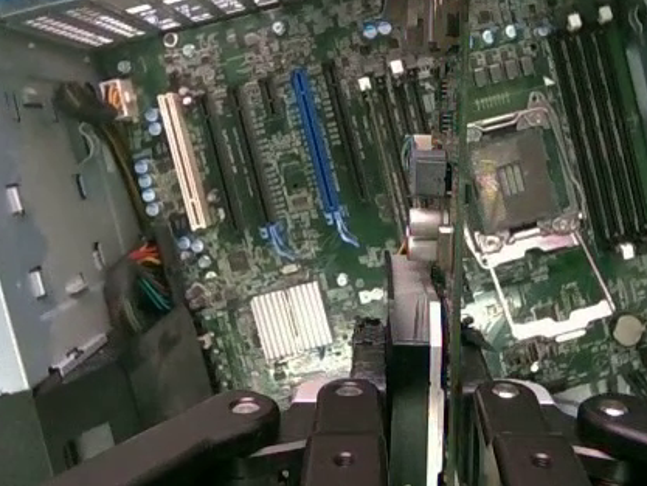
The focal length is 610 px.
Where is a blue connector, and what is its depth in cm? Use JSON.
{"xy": [334, 213], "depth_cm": 37.6}
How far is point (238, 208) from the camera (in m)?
0.385
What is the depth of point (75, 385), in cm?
25.6
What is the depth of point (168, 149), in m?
0.382
